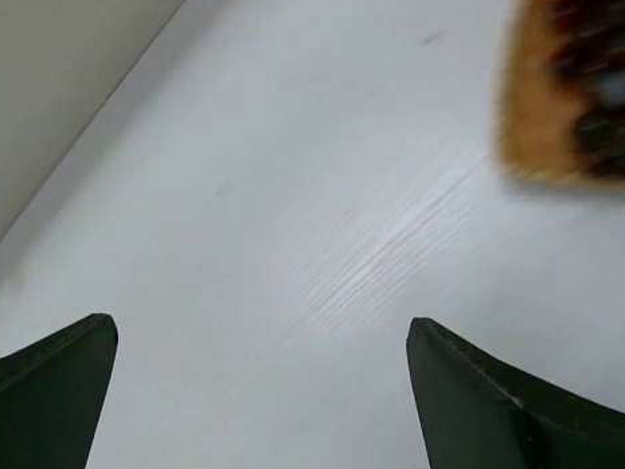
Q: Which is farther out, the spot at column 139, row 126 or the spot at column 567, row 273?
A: spot at column 139, row 126
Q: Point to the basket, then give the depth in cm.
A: column 526, row 88, 36.4 cm
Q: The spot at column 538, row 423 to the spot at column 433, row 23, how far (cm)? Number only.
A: 39.7
